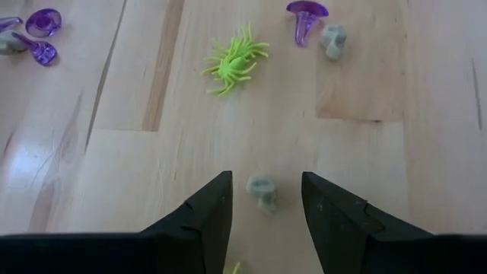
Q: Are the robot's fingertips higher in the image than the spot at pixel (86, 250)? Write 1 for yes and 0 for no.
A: 1.
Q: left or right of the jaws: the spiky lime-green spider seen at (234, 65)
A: Left.
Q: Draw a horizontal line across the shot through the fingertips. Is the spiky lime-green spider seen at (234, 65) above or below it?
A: Above.
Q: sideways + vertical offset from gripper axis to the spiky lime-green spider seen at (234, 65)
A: Left by 0.016 metres / up by 0.047 metres.
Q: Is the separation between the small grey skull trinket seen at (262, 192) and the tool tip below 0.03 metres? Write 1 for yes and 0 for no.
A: 1
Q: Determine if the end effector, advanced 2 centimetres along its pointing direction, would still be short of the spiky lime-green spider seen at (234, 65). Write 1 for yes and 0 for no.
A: 1
